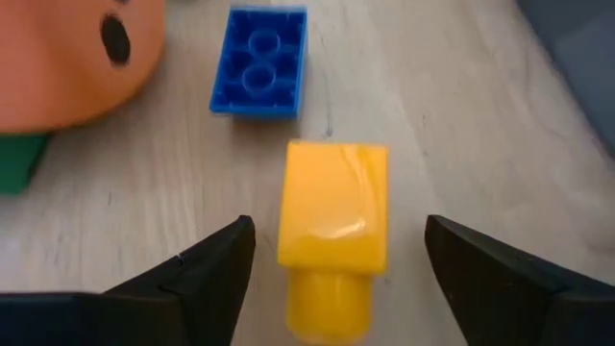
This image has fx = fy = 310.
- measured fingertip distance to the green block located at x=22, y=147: 0.13 m
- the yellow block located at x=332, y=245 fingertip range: 0.02 m
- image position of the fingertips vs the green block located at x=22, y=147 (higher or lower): lower
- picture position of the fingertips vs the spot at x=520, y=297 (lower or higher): higher
